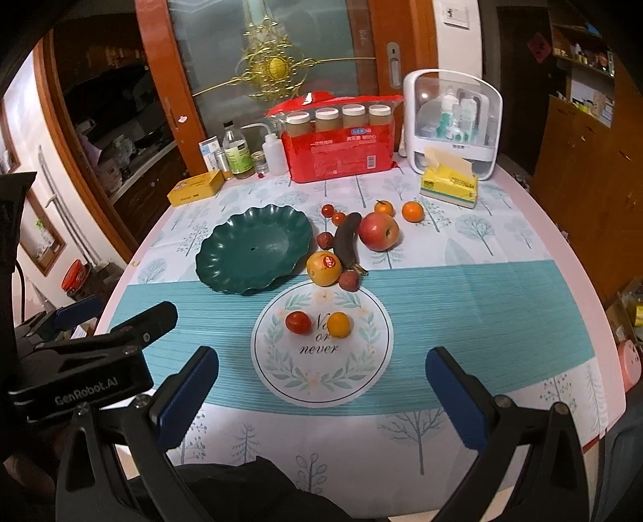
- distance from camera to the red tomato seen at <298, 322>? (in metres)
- approximately 0.33 metres
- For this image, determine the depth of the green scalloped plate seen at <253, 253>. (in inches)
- approximately 18 inches
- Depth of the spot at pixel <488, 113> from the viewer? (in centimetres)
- approximately 41 centimetres
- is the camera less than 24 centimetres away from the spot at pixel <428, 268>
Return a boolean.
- false
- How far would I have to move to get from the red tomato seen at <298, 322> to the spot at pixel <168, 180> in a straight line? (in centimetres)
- approximately 183 centimetres
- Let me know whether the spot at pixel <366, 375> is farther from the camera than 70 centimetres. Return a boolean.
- false
